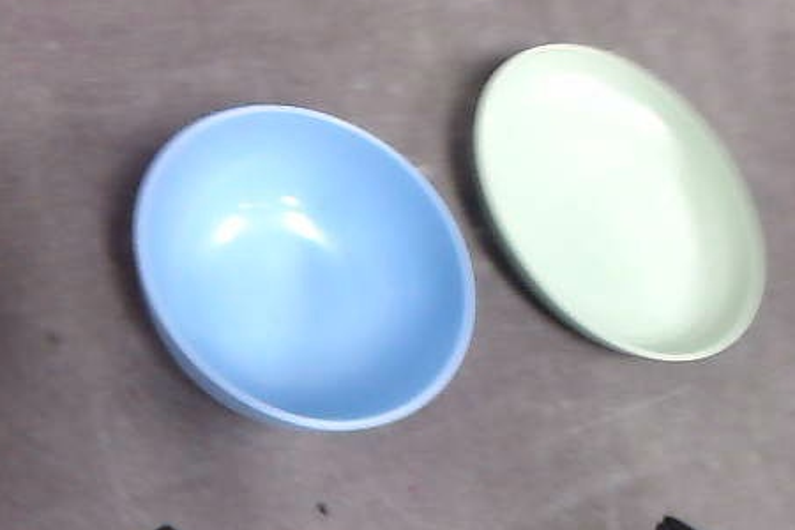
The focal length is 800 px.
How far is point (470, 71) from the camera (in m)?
0.470
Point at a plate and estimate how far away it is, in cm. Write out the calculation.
Pixel: (619, 195)
Edge pixels: (516, 55), (714, 352)
Size in the image = √((714 − 516)² + (352 − 55)²) = 357 px
Physical size ≈ 20.1 cm
Distance = focal length × physical size ÷ size in the image = 800 × 20.1 ÷ 357 = 45.0 cm
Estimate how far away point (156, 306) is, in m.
0.273
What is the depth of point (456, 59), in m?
0.468
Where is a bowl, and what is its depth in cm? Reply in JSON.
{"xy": [304, 262], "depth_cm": 36.2}
